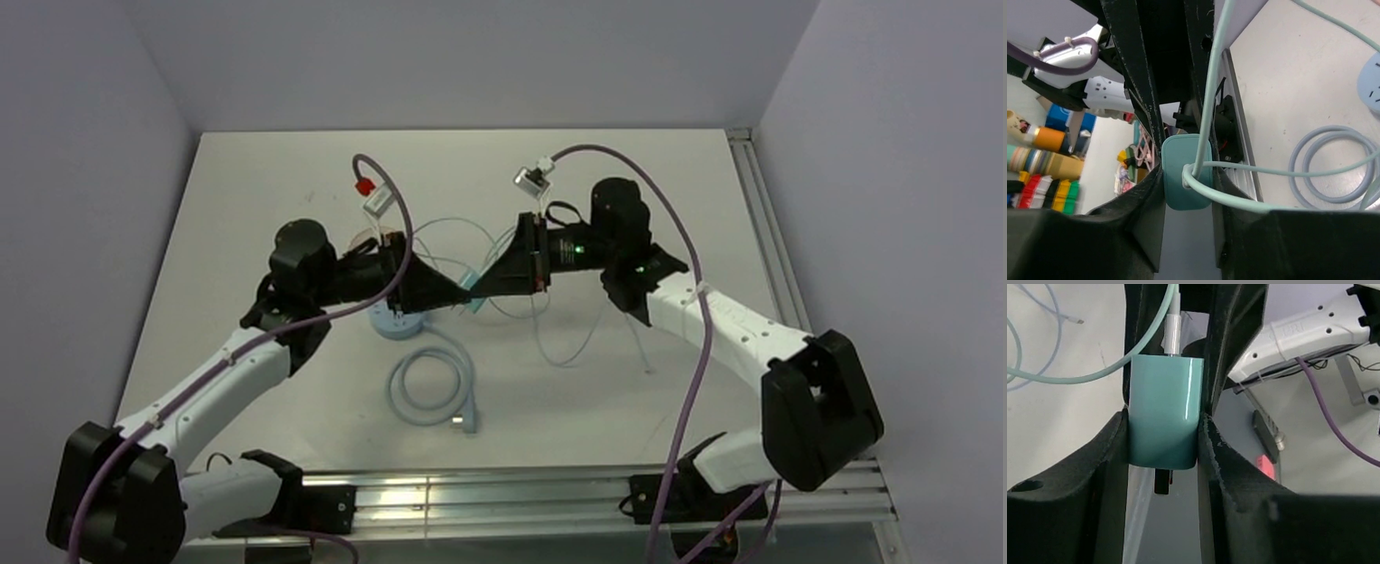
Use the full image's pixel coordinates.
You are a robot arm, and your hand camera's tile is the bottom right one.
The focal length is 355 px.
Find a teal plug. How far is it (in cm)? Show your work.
Location: (1163, 402)
Endpoints: (1160, 468), (1168, 356)
Span in pixels = √((1168 - 1160)² + (468 - 356)²) = 112 px
Real span ≈ 4.1 cm
Distance = focal length × real span / span in pixels = 355 × 4.1 / 112 = 13.0 cm
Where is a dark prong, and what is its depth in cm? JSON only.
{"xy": [1161, 480], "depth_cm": 13.5}
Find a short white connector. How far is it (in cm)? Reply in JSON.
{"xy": [1175, 332], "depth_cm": 14.0}
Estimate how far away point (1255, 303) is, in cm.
15.4
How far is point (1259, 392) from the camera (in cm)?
110.4
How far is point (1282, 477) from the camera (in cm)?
111.9
